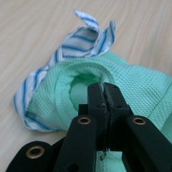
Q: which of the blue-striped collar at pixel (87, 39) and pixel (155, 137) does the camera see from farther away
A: The blue-striped collar at pixel (87, 39)
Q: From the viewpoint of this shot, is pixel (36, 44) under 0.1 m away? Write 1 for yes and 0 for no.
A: 0
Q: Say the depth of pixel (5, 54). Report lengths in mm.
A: 204 mm
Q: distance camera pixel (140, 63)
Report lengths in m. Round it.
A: 0.22 m
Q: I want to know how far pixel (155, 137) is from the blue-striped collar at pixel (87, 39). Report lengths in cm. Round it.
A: 15 cm
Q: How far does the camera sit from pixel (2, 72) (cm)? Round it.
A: 19 cm
